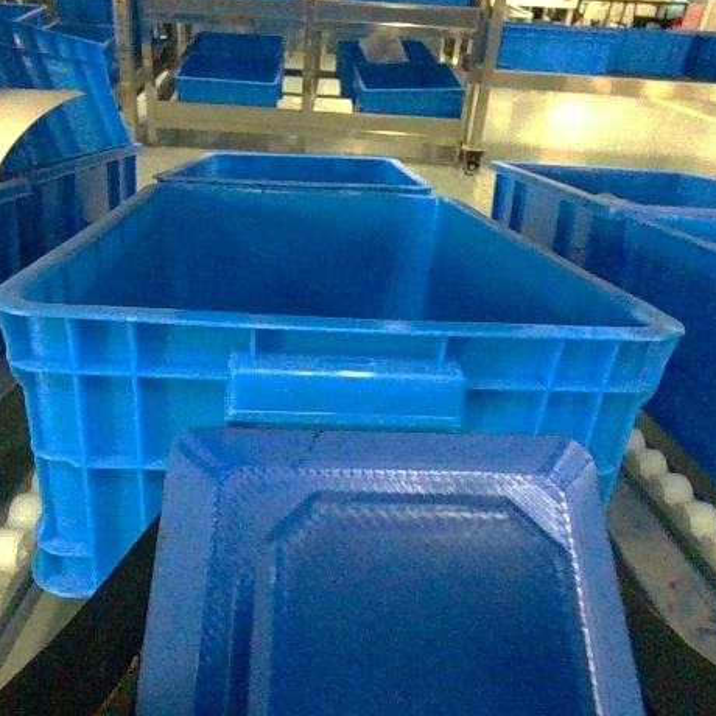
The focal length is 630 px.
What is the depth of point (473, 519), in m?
0.066
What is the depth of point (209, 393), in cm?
28.2
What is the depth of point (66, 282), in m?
0.341
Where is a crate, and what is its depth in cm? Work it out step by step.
Position in the image: (291, 529)
Edges: (154, 572), (614, 572)
Apparent span = 614 - 154 = 460 px
Real span: about 4.7 cm
Depth = focal length * real span / apparent span = 630 * 4.7 / 460 = 6.4 cm
